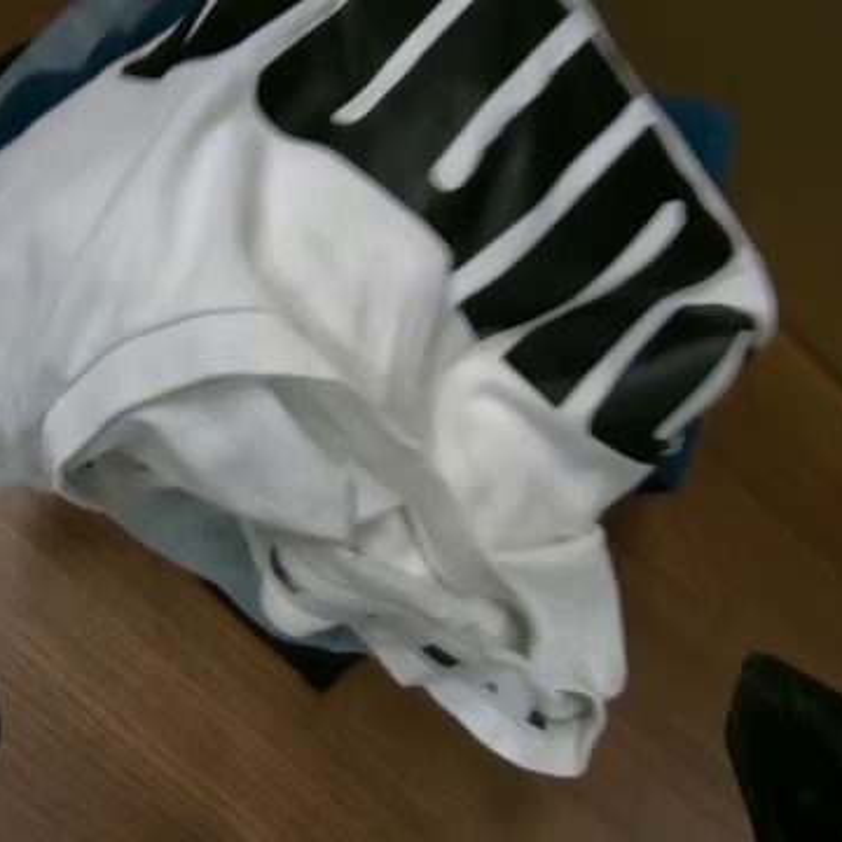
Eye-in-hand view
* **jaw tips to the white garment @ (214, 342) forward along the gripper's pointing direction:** 88 mm
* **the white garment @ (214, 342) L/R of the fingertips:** left
